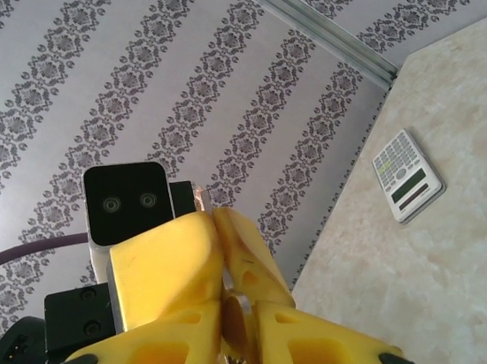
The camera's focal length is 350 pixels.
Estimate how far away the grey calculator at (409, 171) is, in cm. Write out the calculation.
Physical size ~ 8.1 cm
Edges: (381, 190), (426, 160)
Size in pixels = sqrt((426 - 381)**2 + (190 - 160)**2) = 54 px
Depth = focal length * physical size / size in pixels = 350 * 8.1 / 54 = 52.5 cm
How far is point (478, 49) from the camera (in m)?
0.52
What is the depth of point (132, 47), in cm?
68.6
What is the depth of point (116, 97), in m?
0.68
